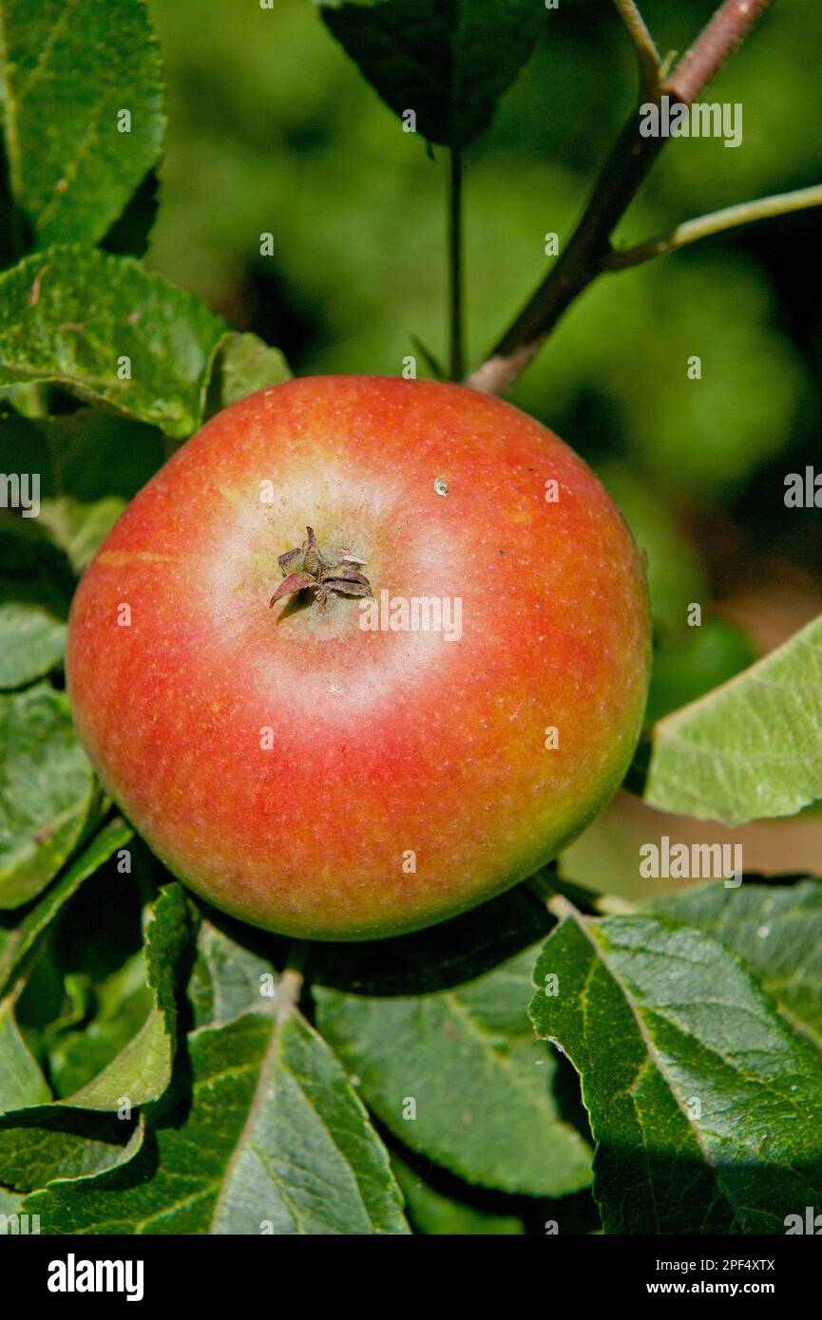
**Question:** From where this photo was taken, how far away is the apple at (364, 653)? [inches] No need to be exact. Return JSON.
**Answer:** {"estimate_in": 9}

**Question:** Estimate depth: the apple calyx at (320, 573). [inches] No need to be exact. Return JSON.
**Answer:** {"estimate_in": 10}

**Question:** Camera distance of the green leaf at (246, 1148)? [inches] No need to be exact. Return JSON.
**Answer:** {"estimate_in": 10}

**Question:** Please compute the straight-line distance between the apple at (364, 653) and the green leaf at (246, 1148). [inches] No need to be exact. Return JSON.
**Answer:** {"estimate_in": 3}

